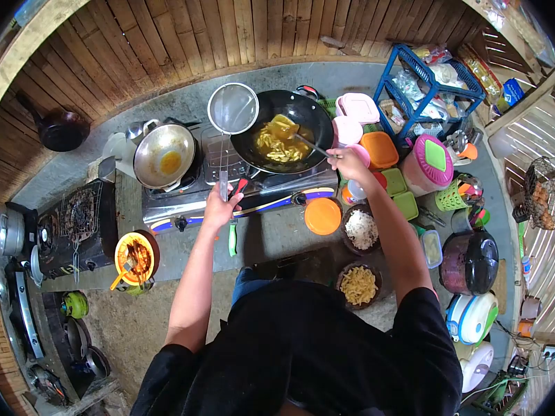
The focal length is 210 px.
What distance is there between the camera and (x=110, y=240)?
660 millimetres

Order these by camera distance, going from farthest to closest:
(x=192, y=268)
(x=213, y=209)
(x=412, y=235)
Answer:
(x=213, y=209) → (x=192, y=268) → (x=412, y=235)

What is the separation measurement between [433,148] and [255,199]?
2.318 feet

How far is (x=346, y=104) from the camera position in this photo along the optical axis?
0.79 m

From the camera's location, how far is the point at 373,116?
782 millimetres

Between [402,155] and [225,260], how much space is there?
0.88m

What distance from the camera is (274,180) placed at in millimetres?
687

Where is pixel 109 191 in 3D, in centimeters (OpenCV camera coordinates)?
(-75.4, -8.5, 73.9)

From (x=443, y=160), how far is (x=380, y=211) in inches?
20.30

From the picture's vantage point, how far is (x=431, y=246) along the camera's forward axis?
2.453 ft

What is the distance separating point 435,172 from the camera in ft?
2.06

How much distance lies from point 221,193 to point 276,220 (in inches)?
12.36

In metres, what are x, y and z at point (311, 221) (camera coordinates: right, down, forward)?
(0.113, 0.046, 0.708)

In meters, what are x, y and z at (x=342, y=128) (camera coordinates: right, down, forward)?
(0.246, -0.303, 0.747)

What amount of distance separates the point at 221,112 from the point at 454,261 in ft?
3.27

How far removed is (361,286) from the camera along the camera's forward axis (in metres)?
0.70

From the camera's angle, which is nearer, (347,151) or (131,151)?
(347,151)

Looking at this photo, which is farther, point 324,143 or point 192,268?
point 324,143

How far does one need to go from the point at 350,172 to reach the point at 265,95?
0.41 meters

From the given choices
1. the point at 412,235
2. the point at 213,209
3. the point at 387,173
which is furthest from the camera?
the point at 387,173

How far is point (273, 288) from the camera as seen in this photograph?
0.58 meters

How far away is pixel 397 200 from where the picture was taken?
73.6cm

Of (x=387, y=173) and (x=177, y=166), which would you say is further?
(x=387, y=173)
